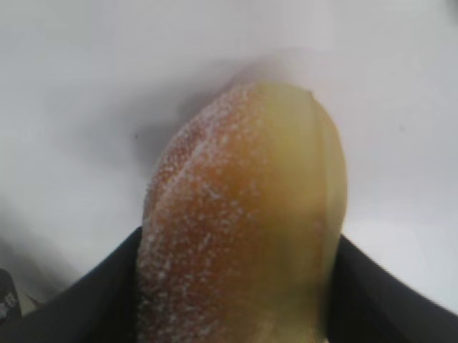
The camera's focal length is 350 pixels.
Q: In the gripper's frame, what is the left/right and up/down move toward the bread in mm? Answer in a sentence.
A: Aiming the tool tip at the bread without moving forward requires 2 millimetres right and 33 millimetres up.
